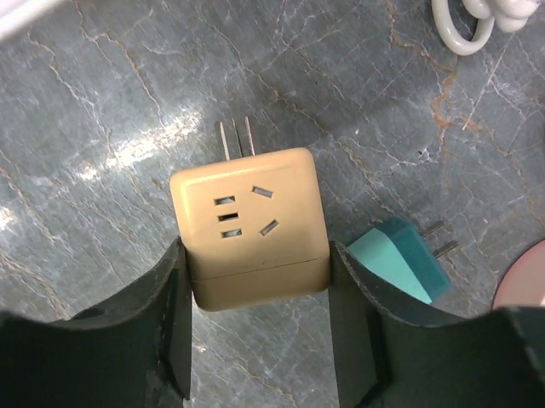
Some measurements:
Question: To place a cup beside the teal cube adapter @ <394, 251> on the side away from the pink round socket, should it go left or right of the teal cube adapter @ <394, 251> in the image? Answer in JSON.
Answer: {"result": "left"}

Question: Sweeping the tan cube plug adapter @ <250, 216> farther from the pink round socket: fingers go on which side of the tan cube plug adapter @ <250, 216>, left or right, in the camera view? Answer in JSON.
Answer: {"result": "right"}

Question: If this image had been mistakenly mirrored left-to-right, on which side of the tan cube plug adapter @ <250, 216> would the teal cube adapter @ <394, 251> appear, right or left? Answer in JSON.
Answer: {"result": "left"}

